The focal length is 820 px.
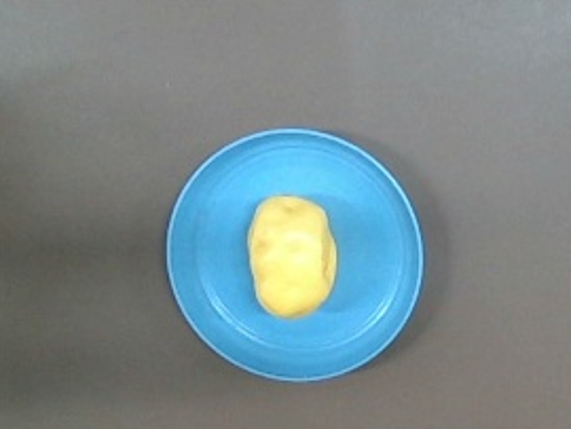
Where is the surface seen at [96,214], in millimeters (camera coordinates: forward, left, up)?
(689, 146, -1)

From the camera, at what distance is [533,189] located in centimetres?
61.3

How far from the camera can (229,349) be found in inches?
26.11

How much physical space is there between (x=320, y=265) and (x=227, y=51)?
18.0 centimetres

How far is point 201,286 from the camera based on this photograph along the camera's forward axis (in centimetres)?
66.5

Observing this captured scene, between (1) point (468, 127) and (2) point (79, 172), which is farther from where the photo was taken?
(2) point (79, 172)

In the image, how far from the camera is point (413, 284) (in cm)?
62.2

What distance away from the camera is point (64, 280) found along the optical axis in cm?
70.3

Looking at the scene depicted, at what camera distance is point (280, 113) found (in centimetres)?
64.6

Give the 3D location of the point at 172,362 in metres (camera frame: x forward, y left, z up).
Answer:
(0.695, 0.090, -0.122)

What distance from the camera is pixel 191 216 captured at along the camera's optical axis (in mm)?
655

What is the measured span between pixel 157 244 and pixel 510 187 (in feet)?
0.931

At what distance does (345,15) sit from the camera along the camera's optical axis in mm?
624

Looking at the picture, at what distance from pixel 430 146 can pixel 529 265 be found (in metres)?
0.121

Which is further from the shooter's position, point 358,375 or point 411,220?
point 358,375

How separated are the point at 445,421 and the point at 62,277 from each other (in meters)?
0.332

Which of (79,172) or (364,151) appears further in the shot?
(79,172)

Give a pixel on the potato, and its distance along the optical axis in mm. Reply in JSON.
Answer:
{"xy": [290, 254], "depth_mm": 603}
